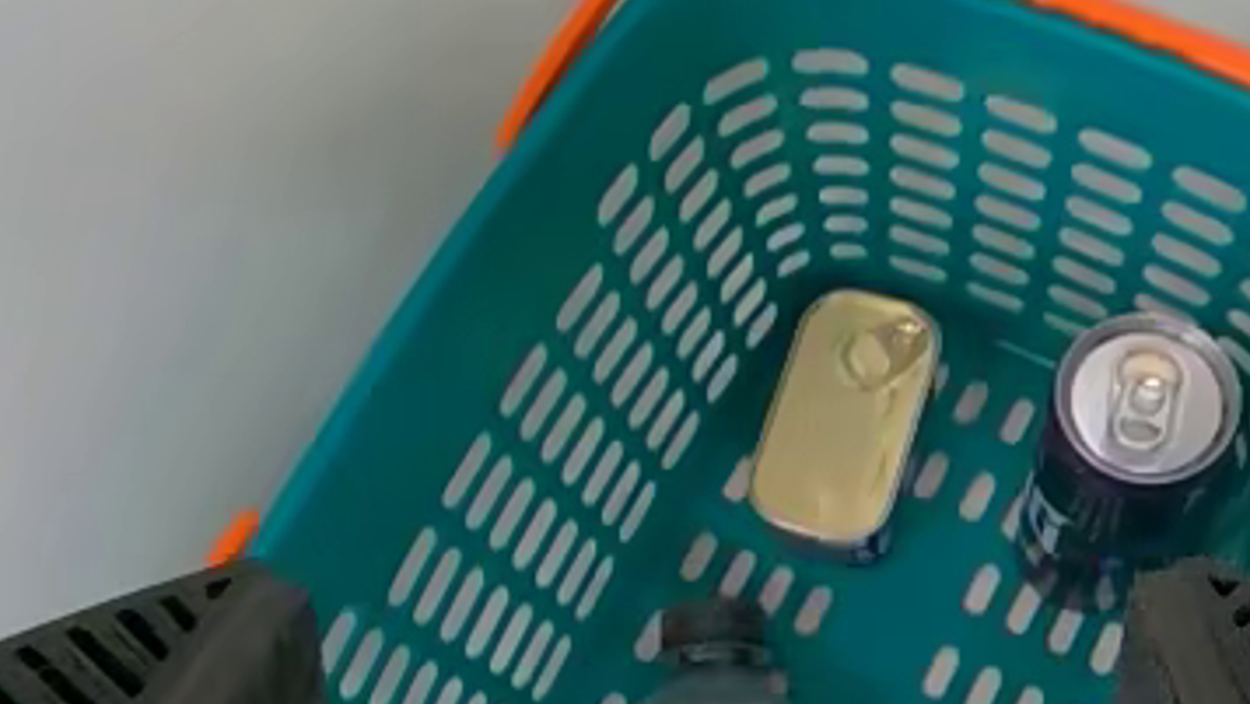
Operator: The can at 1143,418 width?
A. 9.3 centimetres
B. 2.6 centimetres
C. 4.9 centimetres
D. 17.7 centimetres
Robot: C
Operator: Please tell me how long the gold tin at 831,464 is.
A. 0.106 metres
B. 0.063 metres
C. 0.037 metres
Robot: A
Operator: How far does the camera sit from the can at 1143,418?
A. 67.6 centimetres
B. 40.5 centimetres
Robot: B
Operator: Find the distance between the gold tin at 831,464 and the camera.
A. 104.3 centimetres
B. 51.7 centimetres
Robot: B
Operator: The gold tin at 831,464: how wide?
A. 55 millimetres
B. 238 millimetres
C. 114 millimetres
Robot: A
